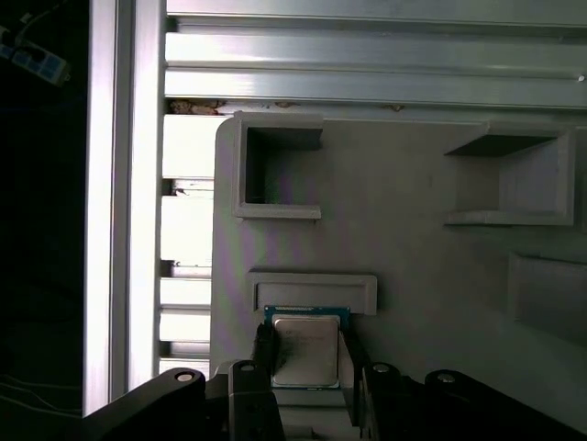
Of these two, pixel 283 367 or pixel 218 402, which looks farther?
pixel 283 367

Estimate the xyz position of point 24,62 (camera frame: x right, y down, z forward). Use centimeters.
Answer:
(-74.2, -45.9, 99.8)

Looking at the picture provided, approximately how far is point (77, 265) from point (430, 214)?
107.2 centimetres

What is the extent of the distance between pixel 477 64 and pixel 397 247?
0.100 meters

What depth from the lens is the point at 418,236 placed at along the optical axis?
171 mm

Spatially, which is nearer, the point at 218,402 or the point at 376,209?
the point at 218,402

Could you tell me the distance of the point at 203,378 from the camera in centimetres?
10.1

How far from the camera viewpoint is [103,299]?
17.8 cm

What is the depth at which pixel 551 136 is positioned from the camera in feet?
0.442

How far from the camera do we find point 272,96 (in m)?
0.179

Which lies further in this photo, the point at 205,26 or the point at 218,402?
the point at 205,26

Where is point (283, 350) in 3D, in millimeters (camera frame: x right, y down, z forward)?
(-3, 53, 157)

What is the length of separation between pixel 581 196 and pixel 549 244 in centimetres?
2.7

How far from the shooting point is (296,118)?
135mm

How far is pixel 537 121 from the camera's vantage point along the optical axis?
180mm

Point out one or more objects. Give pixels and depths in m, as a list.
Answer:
- cpu [306, 349]: 0.157 m

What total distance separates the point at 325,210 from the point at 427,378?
0.086 m

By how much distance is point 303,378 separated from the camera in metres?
0.158
